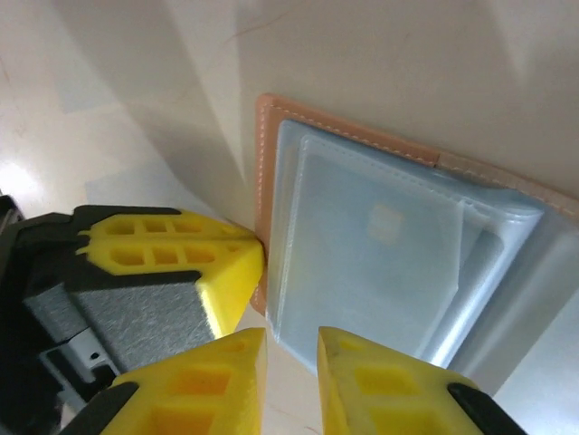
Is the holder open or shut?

The holder is lying open, with its plastic sleeves showing.

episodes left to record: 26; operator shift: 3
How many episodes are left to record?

26 episodes

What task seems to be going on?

Handling a holder with plastic sleeves

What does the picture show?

Yellow and black robot grippers are around a tan stitched holder with clear plastic sleeves, lying on a pale surface.

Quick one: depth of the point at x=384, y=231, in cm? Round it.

approx. 10 centimetres

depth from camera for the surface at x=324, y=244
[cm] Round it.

approx. 12 centimetres

